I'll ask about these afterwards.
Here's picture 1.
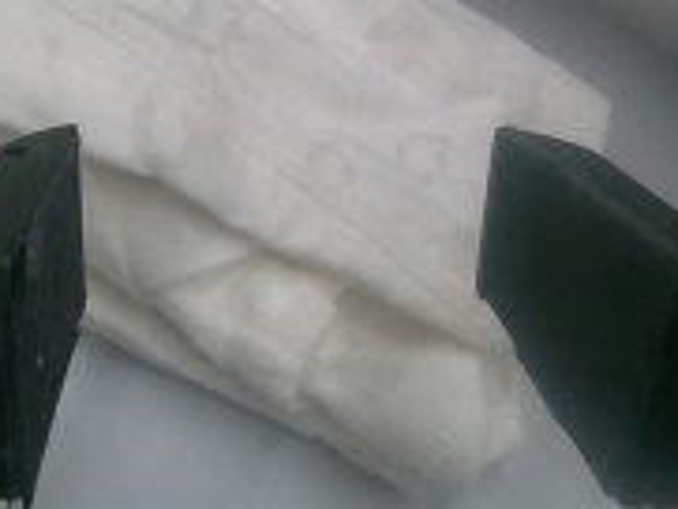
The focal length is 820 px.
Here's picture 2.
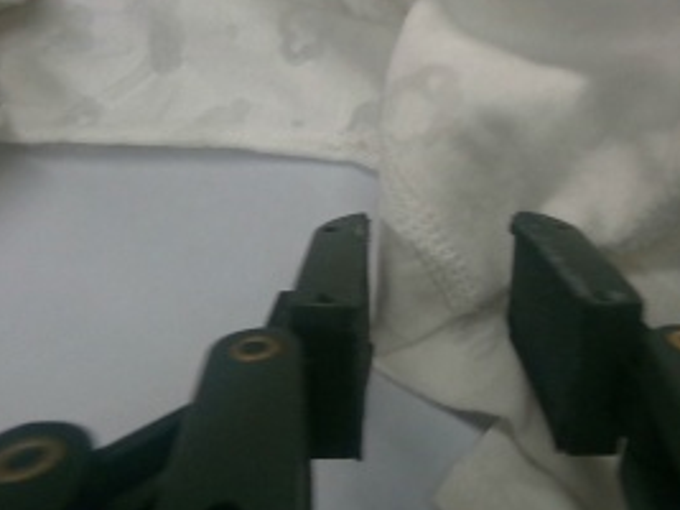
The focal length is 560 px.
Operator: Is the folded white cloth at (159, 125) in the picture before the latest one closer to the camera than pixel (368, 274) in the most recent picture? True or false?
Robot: false
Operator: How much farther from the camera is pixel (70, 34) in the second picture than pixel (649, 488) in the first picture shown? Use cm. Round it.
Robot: 9
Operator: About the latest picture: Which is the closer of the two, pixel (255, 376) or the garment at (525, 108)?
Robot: pixel (255, 376)
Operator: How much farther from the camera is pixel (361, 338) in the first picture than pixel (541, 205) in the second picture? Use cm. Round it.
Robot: 8
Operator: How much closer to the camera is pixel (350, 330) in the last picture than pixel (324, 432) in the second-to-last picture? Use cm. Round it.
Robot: 10
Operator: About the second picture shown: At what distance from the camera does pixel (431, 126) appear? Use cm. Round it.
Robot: 9
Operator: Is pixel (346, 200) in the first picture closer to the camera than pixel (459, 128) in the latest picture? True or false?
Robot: false
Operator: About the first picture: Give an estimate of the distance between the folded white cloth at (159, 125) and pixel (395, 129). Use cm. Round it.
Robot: 6
